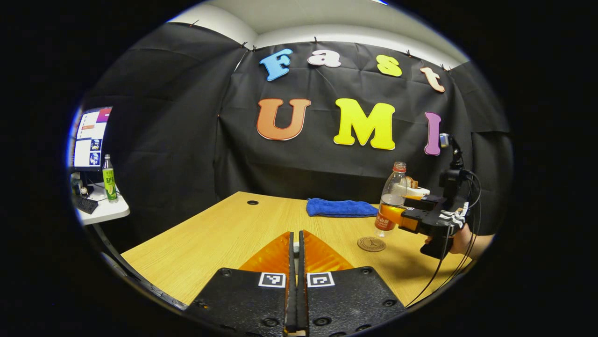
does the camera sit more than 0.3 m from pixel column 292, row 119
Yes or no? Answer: Yes.
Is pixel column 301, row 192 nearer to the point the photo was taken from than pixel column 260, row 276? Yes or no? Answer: No.
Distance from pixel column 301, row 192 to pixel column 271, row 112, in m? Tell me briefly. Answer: Just about 0.528 m.
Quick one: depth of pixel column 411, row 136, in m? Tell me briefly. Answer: The camera is 0.614 m from pixel column 411, row 136.
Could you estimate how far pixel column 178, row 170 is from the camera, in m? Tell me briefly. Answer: 0.571 m from the camera.
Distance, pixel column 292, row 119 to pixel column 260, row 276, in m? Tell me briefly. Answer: Around 0.789 m, point to point.
